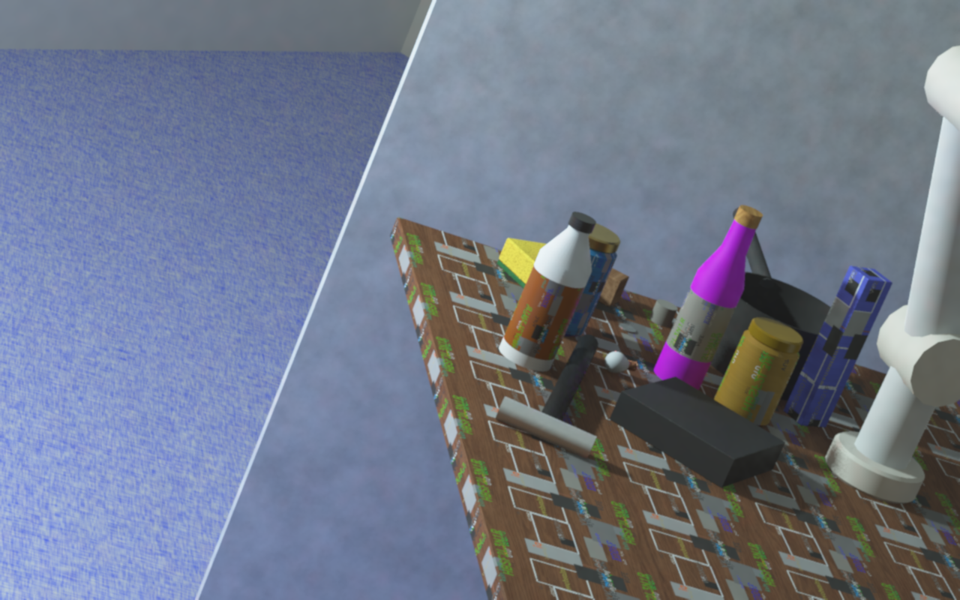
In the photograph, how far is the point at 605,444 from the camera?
11.284 feet

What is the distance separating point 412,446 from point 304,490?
16.2 centimetres

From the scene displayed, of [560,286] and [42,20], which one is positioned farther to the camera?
[42,20]

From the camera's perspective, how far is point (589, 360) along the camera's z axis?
3.614 meters

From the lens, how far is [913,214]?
421.7cm

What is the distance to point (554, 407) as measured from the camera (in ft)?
11.186

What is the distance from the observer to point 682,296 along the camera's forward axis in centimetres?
422.1

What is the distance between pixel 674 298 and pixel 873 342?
29.5 cm

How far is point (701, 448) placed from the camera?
11.347 feet

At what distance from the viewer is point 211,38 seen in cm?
684.5

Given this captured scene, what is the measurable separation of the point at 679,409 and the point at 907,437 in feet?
0.956

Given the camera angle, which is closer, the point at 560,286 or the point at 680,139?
the point at 560,286

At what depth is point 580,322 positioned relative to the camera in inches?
146.13

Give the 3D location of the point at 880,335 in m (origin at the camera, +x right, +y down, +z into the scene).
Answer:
(0.473, 0.042, 3.631)

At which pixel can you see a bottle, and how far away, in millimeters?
[550,297], 3536 millimeters

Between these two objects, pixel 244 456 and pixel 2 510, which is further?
pixel 244 456

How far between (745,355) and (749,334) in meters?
0.028

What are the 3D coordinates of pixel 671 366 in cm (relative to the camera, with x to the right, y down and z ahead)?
(23.1, 8.0, 369.9)

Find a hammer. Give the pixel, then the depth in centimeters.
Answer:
(556, 405), 341.9 centimeters
